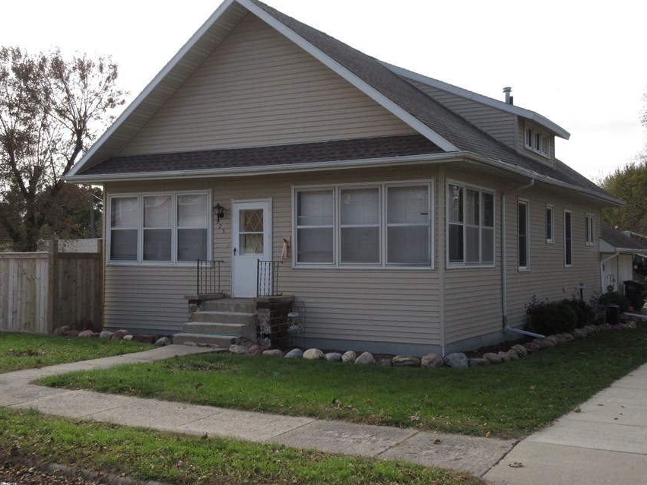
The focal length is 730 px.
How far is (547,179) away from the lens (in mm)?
15793

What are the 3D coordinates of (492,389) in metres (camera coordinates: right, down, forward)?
(2.25, 1.96, 9.78)

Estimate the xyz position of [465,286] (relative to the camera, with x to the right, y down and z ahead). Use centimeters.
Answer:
(265, 81, 1365)

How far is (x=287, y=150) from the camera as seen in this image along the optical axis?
1428 cm

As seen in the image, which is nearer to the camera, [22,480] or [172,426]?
[22,480]

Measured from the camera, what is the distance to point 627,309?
24.1 metres

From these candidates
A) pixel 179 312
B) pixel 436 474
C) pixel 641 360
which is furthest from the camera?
pixel 179 312

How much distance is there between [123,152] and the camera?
1665cm

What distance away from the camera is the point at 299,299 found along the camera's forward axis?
14.2 m

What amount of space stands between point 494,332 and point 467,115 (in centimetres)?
608

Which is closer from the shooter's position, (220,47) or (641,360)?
(641,360)

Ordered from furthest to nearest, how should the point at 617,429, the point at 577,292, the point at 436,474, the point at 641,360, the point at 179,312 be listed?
the point at 577,292
the point at 179,312
the point at 641,360
the point at 617,429
the point at 436,474

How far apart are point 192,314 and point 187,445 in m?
7.62

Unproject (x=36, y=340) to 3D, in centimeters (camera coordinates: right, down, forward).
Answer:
(-570, 194, 1450)

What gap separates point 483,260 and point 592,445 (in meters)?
7.58

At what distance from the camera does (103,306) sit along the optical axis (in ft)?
54.2

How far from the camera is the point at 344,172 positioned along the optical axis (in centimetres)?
1364

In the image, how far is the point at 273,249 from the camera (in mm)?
14518

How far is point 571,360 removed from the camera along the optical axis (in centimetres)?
1269

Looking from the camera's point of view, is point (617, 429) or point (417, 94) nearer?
point (617, 429)

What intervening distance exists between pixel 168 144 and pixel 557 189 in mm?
9491

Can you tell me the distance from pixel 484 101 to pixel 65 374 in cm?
1194

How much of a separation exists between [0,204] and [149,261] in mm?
19604
